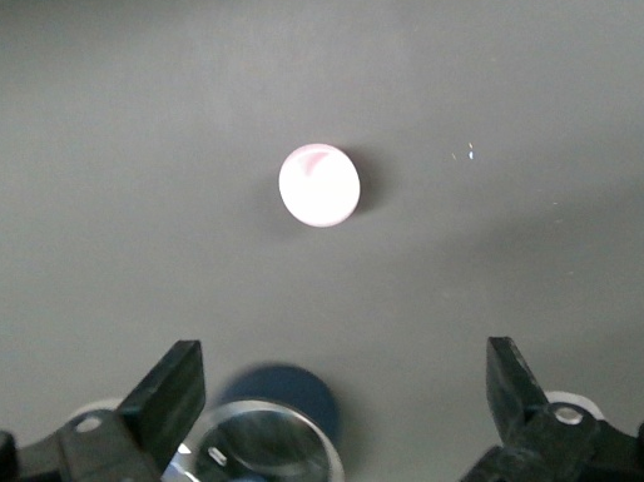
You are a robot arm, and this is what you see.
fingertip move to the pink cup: left 1.9 in, then up 1.3 in, then forward 13.5 in
